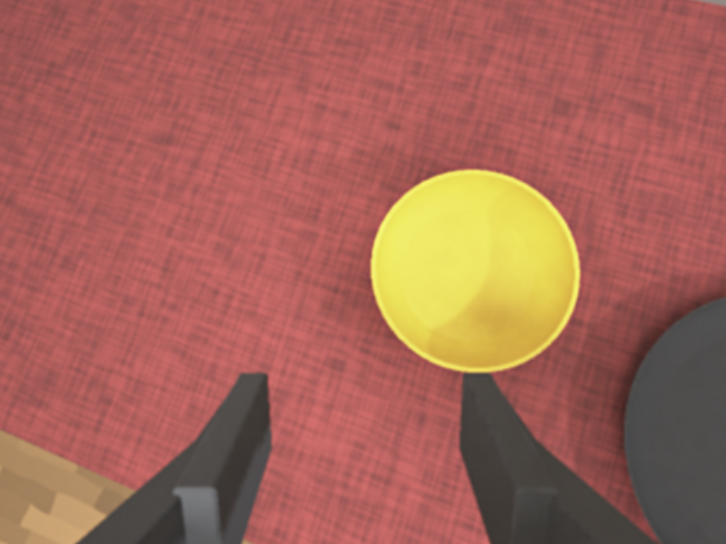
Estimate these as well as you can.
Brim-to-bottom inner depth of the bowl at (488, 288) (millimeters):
35
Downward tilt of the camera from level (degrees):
81
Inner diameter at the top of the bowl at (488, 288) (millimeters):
140
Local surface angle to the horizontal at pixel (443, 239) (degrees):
0
